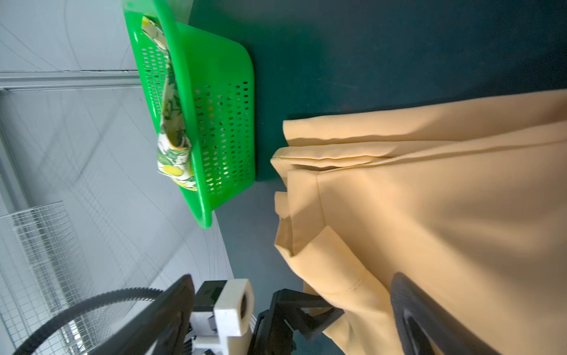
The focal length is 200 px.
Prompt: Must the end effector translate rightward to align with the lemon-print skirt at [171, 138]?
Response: no

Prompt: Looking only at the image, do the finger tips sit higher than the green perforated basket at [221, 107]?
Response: no

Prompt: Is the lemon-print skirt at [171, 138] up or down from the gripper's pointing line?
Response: up

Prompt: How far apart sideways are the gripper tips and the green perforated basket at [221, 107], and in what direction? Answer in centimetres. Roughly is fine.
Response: 8 centimetres to the left

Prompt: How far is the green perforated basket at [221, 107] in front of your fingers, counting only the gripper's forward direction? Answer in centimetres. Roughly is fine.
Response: 17 centimetres

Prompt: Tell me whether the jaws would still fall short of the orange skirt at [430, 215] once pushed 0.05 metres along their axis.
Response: no

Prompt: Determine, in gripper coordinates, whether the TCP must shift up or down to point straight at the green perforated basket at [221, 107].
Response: up

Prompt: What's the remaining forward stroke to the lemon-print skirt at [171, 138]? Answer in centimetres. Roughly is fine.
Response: 12 centimetres

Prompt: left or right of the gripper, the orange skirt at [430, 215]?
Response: right

